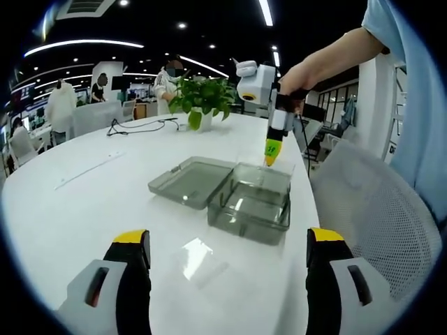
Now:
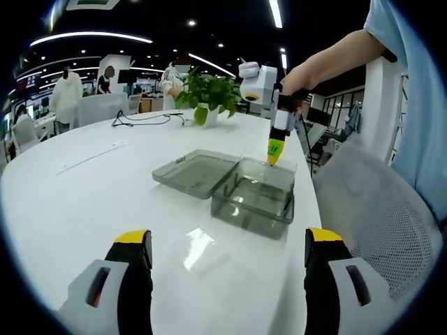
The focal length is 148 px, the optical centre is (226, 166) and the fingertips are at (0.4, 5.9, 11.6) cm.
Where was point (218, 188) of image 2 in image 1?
[213, 197]
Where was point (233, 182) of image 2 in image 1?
[229, 188]
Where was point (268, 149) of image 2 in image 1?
[265, 150]
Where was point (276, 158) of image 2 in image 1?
[273, 158]
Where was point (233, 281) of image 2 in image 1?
[232, 288]
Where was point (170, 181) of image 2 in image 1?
[165, 192]
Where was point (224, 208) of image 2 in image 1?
[221, 216]
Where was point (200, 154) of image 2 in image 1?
[195, 161]
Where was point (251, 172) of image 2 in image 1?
[247, 177]
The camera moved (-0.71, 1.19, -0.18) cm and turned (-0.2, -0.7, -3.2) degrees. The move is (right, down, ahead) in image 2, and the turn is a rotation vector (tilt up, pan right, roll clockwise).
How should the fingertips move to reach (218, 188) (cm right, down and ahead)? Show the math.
Match in image 1: (213, 197)
Lens distortion: small
Without the rotation = (213, 197) rotated by (0.2, 0.7, 3.2) degrees = (213, 196)
Shift in y = 196 - 188 = 8 px, too small to triangulate
Estimated depth: about 22.9 cm
Right of the camera: about -1.4 cm
Down from the camera: about 3.5 cm
From the fingertips = (right, down, depth) - fingertips = (-1.4, 3.5, 22.9) - (0.4, 5.9, 11.6) = (-1.8, -2.4, 11.3) cm
Would the fingertips close on that exact spot? no
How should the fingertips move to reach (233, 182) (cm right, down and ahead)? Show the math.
Match in image 1: (229, 188)
Lens distortion: small
Without the rotation = (229, 188) rotated by (0.2, 0.7, 3.2) degrees = (230, 188)
Shift in y = 188 - 182 = 6 px, too small to triangulate
Estimated depth: about 28.7 cm
Right of the camera = (x - centre x) * depth / focal length = (233 - 226) * 28.7 / 148 = 1.4 cm
Down from the camera = (y - centre y) * depth / focal length = (182 - 166) * 28.7 / 148 = 3.1 cm
From the fingertips = (right, down, depth) - fingertips = (1.4, 3.1, 28.7) - (0.4, 5.9, 11.6) = (1.0, -2.8, 17.1) cm
Would the fingertips close on that exact spot? no
